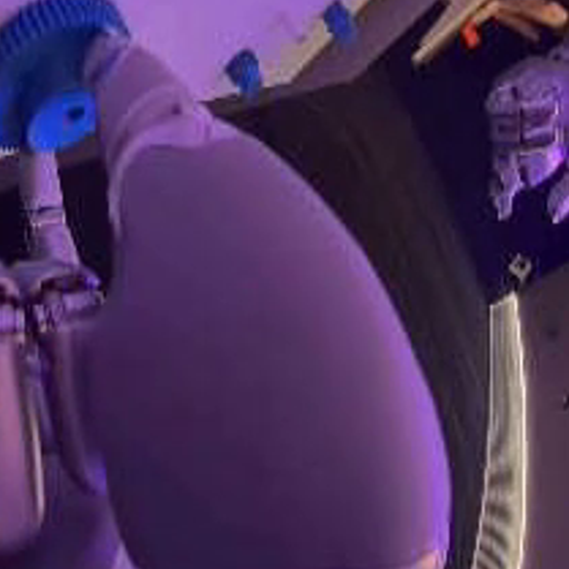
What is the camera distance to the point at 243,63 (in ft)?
0.72

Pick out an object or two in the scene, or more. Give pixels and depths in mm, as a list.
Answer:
- gear (42, 74): 86 mm

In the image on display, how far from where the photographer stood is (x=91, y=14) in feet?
0.29

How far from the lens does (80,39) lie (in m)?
0.09

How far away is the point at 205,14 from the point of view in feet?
0.50

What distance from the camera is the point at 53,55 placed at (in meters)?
0.09

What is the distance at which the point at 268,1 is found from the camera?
185 mm

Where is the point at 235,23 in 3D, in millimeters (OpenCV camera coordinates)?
(-20, -113, 180)

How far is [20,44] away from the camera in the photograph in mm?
74

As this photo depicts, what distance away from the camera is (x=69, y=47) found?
8.8 cm

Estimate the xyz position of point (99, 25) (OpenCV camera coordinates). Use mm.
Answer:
(-53, -65, 92)
